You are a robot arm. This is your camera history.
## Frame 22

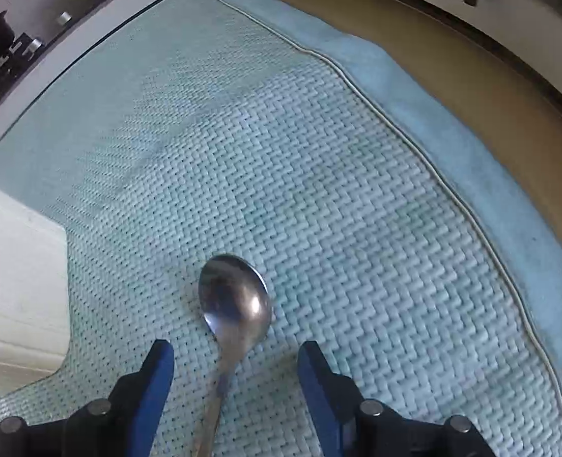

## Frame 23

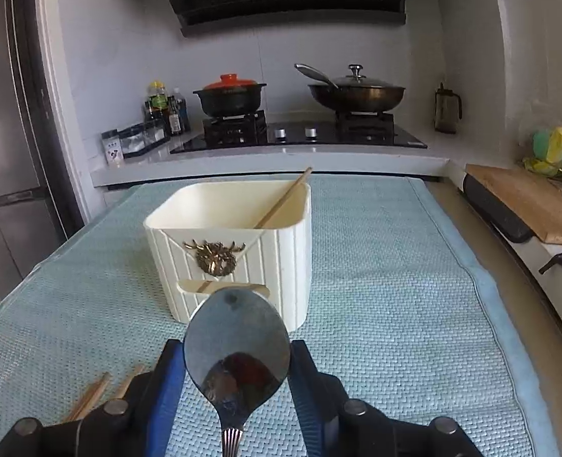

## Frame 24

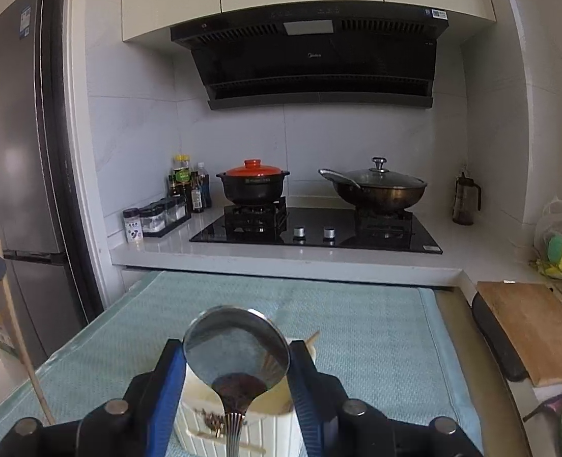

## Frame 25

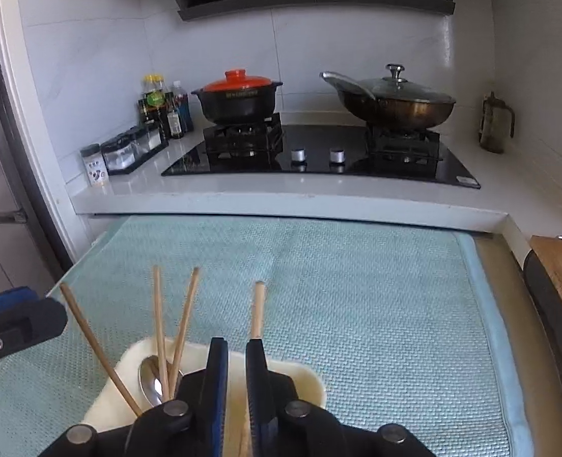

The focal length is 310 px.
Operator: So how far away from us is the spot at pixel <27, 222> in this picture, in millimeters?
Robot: Looks like 696 mm.
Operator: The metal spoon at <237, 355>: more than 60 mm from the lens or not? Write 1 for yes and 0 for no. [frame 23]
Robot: 1
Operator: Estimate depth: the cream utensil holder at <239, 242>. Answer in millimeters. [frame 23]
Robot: Around 269 mm.
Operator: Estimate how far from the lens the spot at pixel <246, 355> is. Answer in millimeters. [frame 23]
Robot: 107 mm, roughly.
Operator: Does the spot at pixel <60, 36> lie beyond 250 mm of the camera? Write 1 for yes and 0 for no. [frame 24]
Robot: 1
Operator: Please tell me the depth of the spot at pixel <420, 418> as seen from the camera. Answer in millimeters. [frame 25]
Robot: 268 mm from the camera.
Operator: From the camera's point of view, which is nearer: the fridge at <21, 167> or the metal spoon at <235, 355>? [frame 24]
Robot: Going with the metal spoon.
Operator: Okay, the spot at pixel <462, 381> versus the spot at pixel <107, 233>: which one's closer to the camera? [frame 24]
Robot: Looks like the spot at pixel <462, 381>.
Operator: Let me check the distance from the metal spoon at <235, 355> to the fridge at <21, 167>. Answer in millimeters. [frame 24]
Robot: The distance is about 1168 mm.
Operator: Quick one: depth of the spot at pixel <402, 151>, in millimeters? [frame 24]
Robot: Approximately 1187 mm.
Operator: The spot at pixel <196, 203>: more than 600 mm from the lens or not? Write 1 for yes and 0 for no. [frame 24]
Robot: 1
